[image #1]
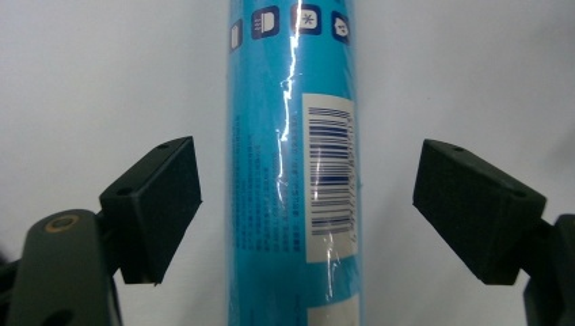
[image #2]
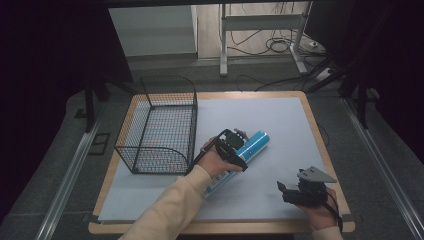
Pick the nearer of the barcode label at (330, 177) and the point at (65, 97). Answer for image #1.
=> barcode label at (330, 177)
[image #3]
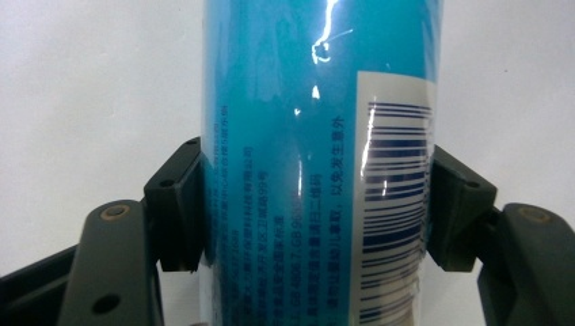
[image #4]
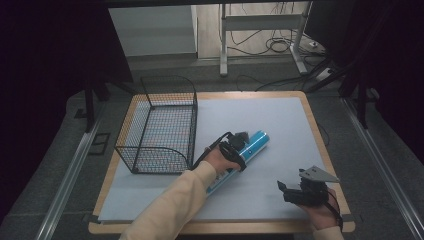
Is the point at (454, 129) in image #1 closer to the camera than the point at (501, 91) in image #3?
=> No.
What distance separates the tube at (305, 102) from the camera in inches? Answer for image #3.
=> 1.9
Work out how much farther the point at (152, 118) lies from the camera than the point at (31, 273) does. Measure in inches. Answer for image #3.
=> 1.7
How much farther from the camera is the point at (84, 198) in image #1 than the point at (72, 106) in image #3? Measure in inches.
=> 2.3
